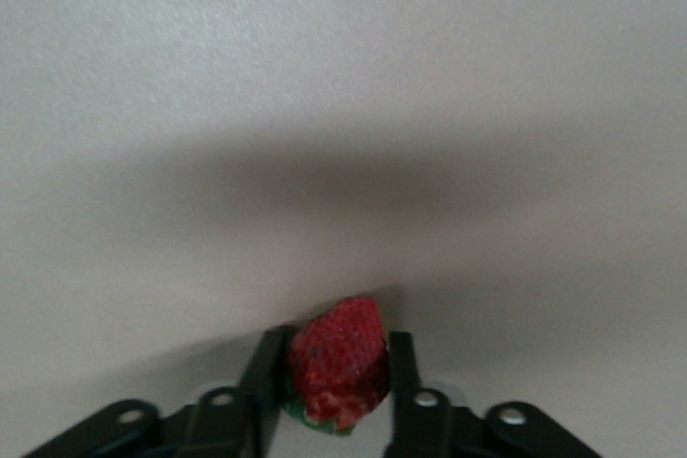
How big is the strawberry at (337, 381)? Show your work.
True size ≈ 3.6 cm
Edge pixels: (335, 433), (341, 302)
Apparent size = √((341 − 335)² + (433 − 302)²) = 131 px
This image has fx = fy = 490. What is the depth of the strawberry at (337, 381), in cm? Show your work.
Distance from the camera = focal length × true size ÷ apparent size = 490 × 3.6 ÷ 131 = 13.5 cm
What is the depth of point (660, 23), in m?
0.151
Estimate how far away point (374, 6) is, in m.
0.140
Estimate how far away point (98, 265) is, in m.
0.143
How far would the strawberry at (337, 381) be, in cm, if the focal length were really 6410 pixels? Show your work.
Distance from the camera = focal length × true size ÷ apparent size = 6410 × 3.6 ÷ 131 = 176.2 cm
